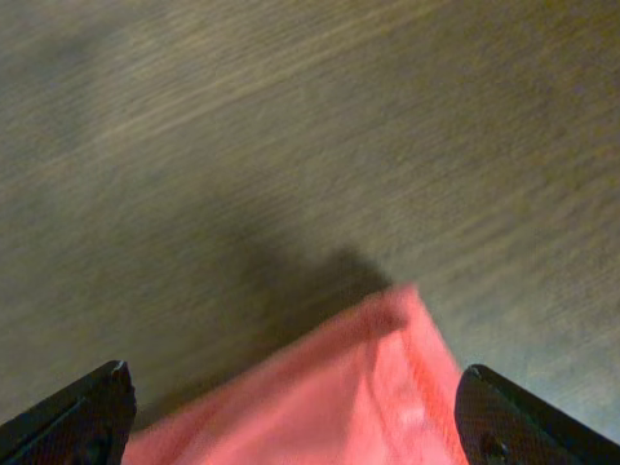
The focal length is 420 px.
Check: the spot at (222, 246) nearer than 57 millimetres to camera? No
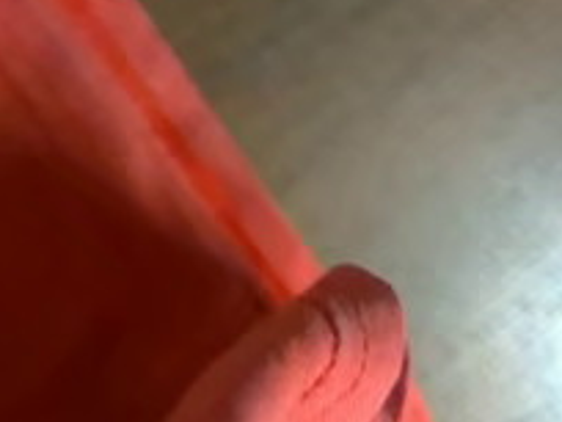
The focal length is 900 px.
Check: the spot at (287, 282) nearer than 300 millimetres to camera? Yes
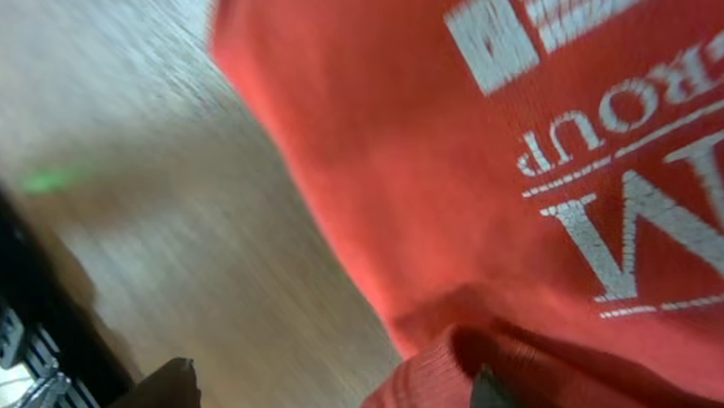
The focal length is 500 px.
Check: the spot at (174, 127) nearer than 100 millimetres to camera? No
